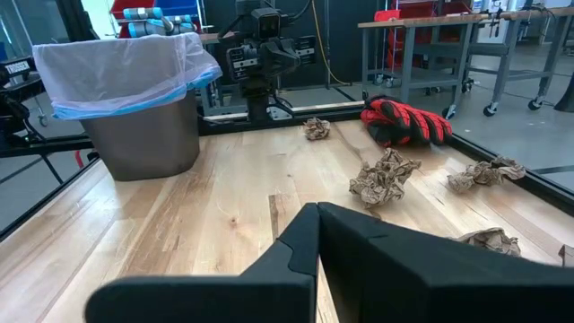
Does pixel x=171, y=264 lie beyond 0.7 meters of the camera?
no
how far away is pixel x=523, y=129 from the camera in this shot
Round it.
About 2.71 meters from the camera.
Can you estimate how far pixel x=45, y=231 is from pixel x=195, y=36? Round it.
Estimated: 0.35 meters.
